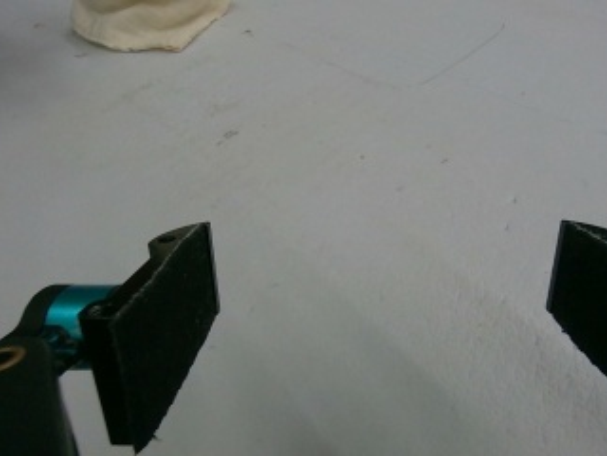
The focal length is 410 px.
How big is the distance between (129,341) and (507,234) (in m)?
0.16

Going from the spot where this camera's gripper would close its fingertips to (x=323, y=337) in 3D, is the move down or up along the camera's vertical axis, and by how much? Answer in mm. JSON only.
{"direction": "down", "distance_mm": 35}

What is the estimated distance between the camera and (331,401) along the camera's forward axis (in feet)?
0.46

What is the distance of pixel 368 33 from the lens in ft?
1.07

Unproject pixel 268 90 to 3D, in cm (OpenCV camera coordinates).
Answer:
(-2.3, -9.4, 28.4)

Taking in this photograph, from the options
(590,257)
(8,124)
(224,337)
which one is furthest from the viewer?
(8,124)

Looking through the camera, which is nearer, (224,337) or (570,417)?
(570,417)

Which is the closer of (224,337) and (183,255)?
(183,255)

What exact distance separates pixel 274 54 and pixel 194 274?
0.876 feet

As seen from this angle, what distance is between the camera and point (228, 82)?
29.6 cm

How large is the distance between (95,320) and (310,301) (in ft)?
0.36

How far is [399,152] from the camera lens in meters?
0.22

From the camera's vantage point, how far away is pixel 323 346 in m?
0.15

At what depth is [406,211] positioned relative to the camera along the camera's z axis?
7.65 inches

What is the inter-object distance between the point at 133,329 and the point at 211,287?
3.4cm

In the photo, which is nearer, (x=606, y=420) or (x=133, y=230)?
(x=606, y=420)

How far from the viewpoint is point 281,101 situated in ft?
0.89

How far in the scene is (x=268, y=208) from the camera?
20.7 centimetres

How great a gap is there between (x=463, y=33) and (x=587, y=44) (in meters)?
0.09

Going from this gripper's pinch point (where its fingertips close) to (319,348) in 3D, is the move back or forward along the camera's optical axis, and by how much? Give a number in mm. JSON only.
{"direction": "forward", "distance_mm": 43}

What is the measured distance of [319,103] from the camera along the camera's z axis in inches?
10.44

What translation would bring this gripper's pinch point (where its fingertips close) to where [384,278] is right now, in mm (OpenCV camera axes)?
(15, 15, 60)

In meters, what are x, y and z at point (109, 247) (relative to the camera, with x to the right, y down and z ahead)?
(-0.091, 0.009, 0.203)

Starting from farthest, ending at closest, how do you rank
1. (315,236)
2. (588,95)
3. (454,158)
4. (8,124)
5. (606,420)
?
(8,124) > (588,95) > (454,158) > (315,236) > (606,420)

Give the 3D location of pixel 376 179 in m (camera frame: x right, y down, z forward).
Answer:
(0.038, -0.025, 0.212)

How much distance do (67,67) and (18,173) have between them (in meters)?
0.13

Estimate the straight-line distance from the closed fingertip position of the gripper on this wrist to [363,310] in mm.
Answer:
58
